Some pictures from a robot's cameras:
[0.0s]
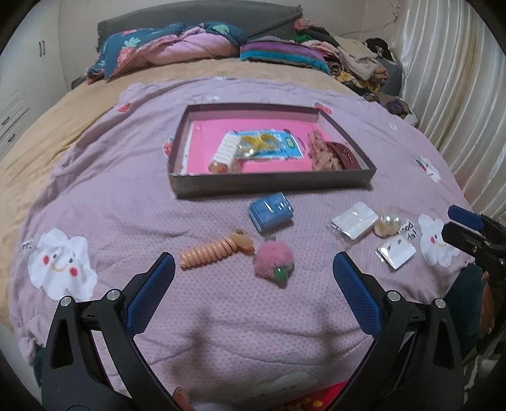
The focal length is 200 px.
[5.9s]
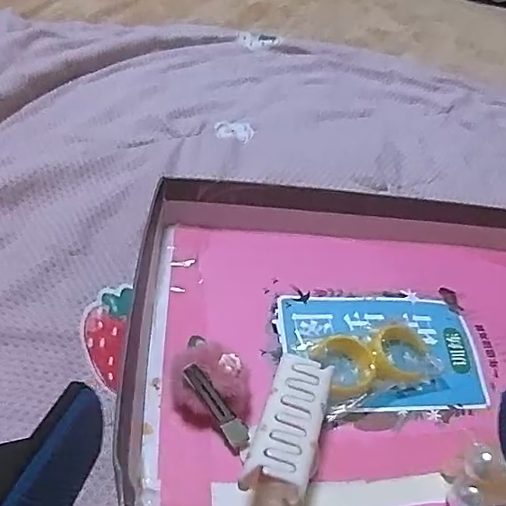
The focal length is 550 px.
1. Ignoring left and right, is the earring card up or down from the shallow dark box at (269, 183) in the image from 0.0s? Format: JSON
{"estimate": "down"}
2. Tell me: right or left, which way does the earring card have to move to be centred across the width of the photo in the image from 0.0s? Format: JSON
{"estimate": "left"}
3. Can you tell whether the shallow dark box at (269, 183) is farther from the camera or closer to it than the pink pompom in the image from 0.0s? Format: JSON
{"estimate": "farther"}
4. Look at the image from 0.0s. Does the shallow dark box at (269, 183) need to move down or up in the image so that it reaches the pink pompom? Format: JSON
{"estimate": "down"}
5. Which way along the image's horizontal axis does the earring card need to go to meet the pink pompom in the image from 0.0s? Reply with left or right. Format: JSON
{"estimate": "left"}
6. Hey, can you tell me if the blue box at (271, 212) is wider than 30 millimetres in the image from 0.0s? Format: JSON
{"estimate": true}
